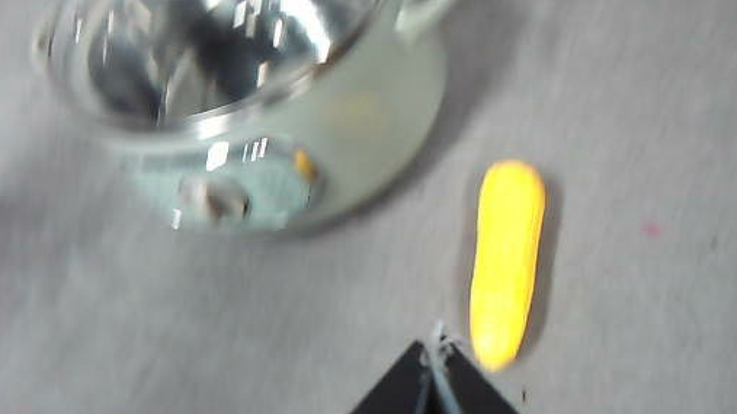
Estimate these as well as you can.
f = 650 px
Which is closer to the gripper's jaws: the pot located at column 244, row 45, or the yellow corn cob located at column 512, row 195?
Pretty sure it's the yellow corn cob.

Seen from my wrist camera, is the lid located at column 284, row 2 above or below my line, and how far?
Looks like 2.1 inches up.

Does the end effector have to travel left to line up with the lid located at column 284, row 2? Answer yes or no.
yes

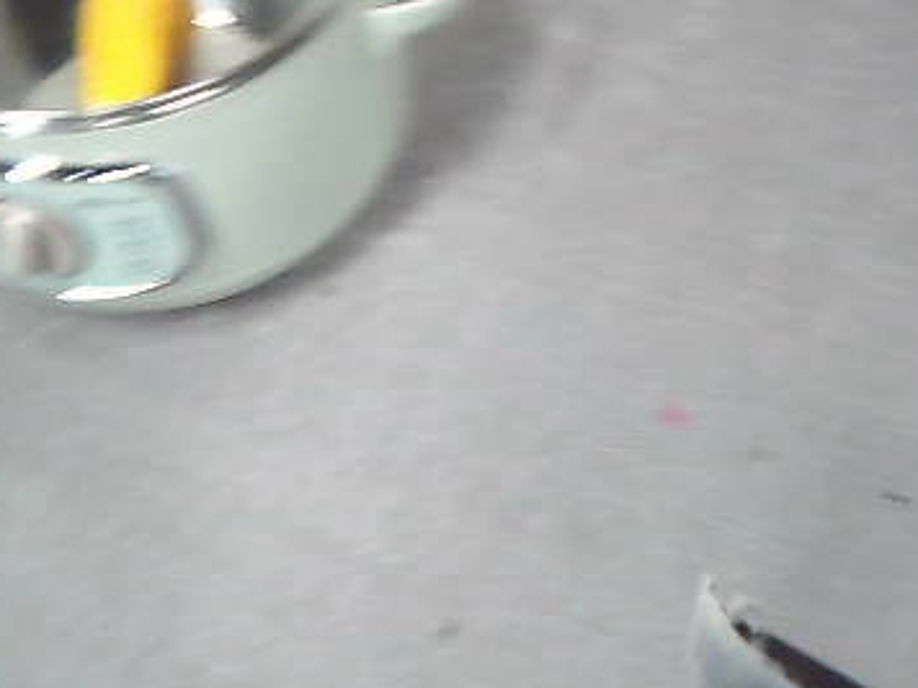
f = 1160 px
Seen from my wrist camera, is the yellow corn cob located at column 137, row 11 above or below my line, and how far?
Looks like 2.0 inches up.

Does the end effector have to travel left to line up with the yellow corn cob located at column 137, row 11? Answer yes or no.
yes

